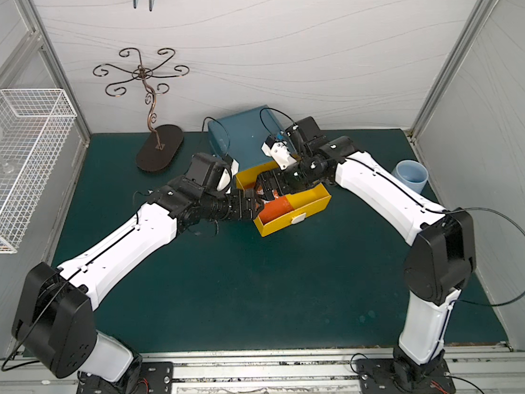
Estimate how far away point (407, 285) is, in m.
0.549
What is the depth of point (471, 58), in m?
0.989
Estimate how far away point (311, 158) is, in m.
0.654
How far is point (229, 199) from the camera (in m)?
0.727
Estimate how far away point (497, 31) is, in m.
0.900
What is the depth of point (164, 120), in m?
1.220
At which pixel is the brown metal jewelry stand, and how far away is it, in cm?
(161, 143), 117.0 cm
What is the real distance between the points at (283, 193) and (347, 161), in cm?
19.2
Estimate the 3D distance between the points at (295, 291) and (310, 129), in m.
0.430
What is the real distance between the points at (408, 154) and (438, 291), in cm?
79.6
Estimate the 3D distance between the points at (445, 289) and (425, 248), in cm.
8.8
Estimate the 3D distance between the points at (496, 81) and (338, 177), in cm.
61.0
